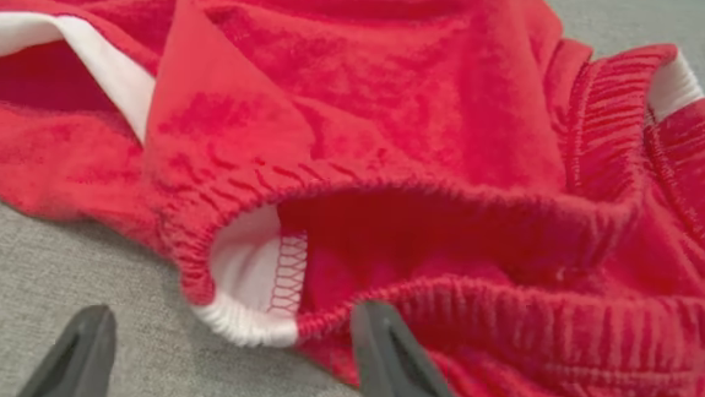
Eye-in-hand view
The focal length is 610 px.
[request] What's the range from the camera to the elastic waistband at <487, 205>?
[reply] 0.140m
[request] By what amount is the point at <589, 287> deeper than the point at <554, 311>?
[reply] 0.026m
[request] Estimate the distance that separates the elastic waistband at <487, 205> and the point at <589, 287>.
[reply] 0.036m
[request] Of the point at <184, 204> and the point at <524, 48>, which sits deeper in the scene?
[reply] the point at <524, 48>
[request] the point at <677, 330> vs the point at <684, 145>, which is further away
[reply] the point at <684, 145>
